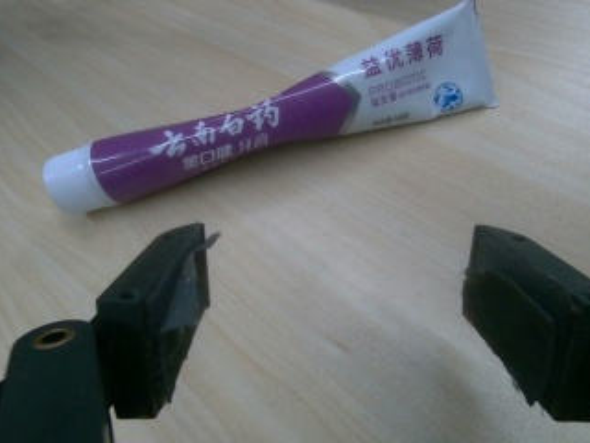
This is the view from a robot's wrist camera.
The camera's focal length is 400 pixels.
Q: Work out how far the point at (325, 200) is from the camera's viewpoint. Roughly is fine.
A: From the viewpoint of this photo, the point at (325, 200) is 0.17 meters away.
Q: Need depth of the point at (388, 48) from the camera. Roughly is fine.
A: Along the camera's viewing axis, the point at (388, 48) is 0.16 meters out.
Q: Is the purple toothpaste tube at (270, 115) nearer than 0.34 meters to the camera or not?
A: Yes.
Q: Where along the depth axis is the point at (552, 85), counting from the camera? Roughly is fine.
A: From the lens, the point at (552, 85) is about 0.18 meters away.
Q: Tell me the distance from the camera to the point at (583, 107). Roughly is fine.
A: The image puts the point at (583, 107) at a depth of 0.17 meters.
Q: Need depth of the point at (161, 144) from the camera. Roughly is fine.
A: Measured from the camera, the point at (161, 144) is 0.16 meters away.
